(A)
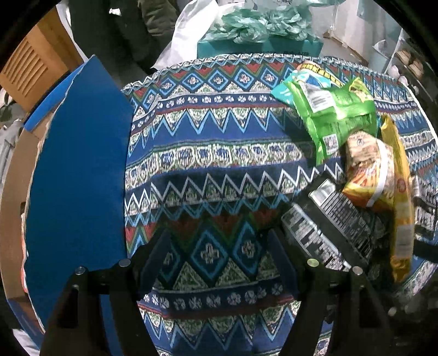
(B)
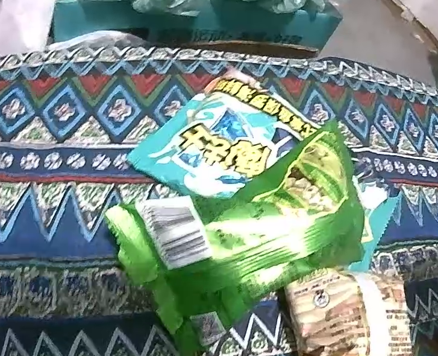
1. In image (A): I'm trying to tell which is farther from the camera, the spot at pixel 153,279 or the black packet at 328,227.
The black packet at 328,227
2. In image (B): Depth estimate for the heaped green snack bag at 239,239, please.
About 15.4 centimetres
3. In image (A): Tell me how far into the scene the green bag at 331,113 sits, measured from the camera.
About 11.2 centimetres
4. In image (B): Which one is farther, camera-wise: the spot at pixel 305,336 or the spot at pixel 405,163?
The spot at pixel 405,163
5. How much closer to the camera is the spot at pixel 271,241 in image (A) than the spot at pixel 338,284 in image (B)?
7.1 centimetres
